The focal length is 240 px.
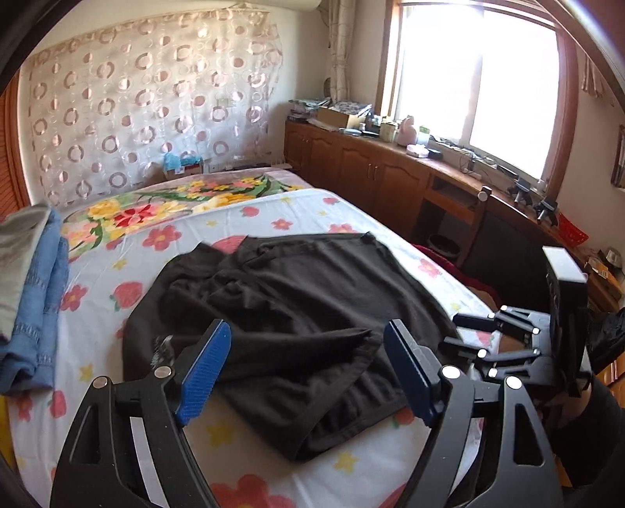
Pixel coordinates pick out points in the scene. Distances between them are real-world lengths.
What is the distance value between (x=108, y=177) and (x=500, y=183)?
9.312 feet

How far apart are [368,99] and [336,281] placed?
6.815 ft

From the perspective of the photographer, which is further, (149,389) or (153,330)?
(153,330)

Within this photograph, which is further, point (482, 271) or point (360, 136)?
point (360, 136)

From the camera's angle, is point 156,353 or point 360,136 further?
point 360,136

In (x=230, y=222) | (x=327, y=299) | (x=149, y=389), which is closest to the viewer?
(x=149, y=389)

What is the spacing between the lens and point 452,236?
1461 millimetres

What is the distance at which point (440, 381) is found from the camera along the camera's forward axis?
2.61 inches

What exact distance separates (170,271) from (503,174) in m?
1.647

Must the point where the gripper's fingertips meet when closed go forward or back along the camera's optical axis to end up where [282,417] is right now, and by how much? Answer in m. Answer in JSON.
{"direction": "forward", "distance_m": 0.041}

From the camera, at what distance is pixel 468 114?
119.0 cm

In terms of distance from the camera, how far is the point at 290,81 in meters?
1.788

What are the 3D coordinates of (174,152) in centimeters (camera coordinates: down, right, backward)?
(-94.6, -111.2, -166.4)

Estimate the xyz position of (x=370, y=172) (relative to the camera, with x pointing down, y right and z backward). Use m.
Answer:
(-0.618, 0.430, -1.501)

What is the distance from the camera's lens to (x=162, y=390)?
6.2 cm

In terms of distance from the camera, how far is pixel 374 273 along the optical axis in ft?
1.055

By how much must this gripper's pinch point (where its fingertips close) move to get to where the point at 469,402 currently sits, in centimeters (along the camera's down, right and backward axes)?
(0.8, 5.1, 7.8)

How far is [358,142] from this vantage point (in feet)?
4.881

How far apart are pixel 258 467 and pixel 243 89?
7.510ft

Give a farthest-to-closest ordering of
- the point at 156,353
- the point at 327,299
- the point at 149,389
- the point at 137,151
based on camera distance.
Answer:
1. the point at 137,151
2. the point at 327,299
3. the point at 156,353
4. the point at 149,389

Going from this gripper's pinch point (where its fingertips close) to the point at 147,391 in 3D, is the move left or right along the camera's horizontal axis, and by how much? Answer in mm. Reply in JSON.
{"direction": "left", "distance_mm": 53}

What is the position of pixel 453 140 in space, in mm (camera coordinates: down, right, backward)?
(-925, 1101, -1387)

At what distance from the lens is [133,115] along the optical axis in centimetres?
124.0

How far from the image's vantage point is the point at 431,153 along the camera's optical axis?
4.348 feet

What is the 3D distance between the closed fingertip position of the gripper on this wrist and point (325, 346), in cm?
9.2

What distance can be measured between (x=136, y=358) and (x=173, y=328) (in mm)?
53

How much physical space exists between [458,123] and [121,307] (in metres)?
2.040
